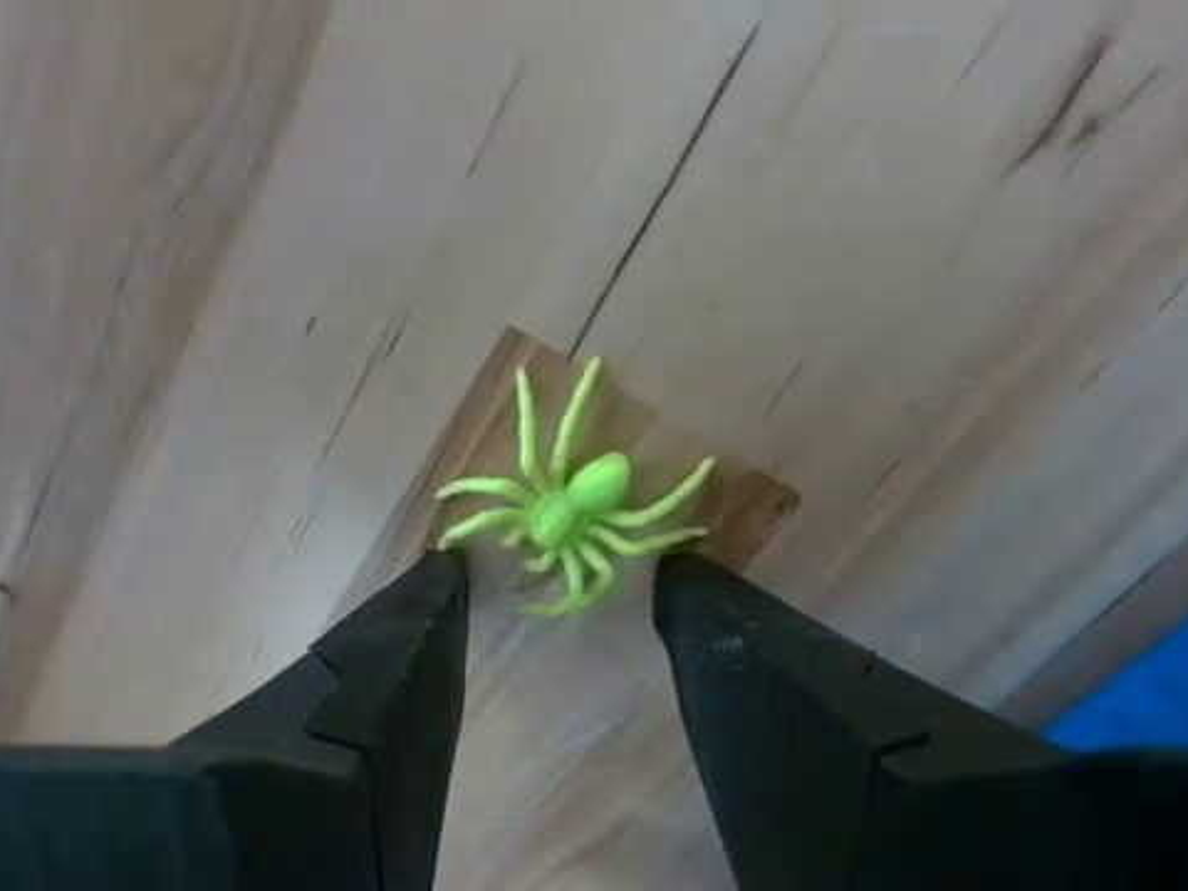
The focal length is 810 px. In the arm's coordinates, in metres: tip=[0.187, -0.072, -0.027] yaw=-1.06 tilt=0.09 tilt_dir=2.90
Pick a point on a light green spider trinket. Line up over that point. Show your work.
Light green spider trinket: pixel (565, 506)
Going straight down, the gripper lands at: (584, 591)
Error right in the picture ≈ -0.003 m
Error up in the picture ≈ 0.021 m
Picture right, in the arm's axes = (cos(yaw), sin(yaw)) = (cos(-1.06), sin(-1.06)) = (0.489, -0.872)
Picture up, in the arm's axes = (-sin(yaw), cos(yaw)) = (0.872, 0.489)
Move = error right × picture right + error up × picture up = -0.003 × (0.489, -0.872) + 0.021 × (0.872, 0.489) = (0.017, 0.013) m
Target = tip + move = (0.187, -0.072) + (0.017, 0.013) = (0.204, -0.059) m
Distance to move = √(0.017² + 0.013²) = 0.021 m
Already lined up (within 0.02 m)? 0.021 ≥ 0.02, so no
